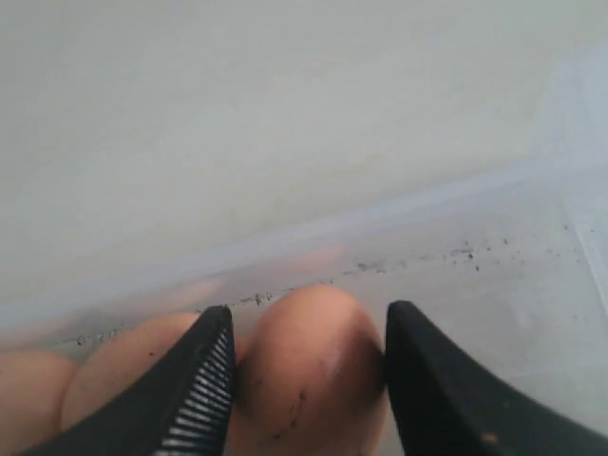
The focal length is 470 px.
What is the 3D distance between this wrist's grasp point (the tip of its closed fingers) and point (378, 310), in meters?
0.042

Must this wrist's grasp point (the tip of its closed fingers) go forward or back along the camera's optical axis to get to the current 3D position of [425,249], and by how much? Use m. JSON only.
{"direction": "forward", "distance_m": 0.035}

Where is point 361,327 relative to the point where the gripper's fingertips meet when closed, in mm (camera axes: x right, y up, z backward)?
(12, 6, 8)

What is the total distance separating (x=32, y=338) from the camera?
7.67 inches

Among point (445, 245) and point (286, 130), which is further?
point (286, 130)

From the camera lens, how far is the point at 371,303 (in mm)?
156

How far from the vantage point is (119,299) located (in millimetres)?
189

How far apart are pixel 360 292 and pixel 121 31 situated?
0.164 m

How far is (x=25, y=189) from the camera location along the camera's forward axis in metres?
0.218

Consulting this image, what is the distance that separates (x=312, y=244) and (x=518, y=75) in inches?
3.56

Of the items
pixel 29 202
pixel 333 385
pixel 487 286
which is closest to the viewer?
pixel 333 385

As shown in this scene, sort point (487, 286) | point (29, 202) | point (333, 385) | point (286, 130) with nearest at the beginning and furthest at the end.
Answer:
point (333, 385)
point (487, 286)
point (286, 130)
point (29, 202)

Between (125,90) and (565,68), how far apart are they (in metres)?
0.175

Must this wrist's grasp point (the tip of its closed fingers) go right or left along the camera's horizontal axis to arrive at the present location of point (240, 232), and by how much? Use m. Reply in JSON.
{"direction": "left", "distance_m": 0.025}

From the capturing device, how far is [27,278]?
206 mm

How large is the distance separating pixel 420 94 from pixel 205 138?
3.42 inches

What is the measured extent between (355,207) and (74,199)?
0.126 m

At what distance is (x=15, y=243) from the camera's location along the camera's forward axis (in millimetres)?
212

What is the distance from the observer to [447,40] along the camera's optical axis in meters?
0.170

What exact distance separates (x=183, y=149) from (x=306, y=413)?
130 mm

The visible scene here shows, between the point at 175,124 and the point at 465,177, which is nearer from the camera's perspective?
the point at 465,177

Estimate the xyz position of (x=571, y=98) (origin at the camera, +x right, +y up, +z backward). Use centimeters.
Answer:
(8.6, 3.6, -15.1)

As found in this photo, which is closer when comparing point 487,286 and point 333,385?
point 333,385

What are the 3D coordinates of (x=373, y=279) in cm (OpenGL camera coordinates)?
(2.4, -2.4, -15.8)

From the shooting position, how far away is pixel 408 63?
17.3cm

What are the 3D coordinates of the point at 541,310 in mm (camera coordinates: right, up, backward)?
(72, -30, -142)

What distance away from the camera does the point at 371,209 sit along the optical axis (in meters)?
0.164
